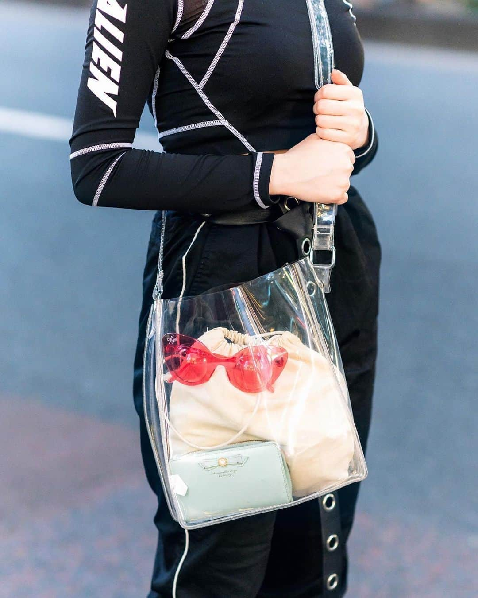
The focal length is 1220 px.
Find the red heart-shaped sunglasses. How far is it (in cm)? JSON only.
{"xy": [237, 365], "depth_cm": 141.9}
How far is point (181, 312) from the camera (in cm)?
145.7
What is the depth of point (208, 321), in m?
1.457
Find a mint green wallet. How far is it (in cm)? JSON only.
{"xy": [230, 479], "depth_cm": 142.4}
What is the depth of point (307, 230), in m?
1.507
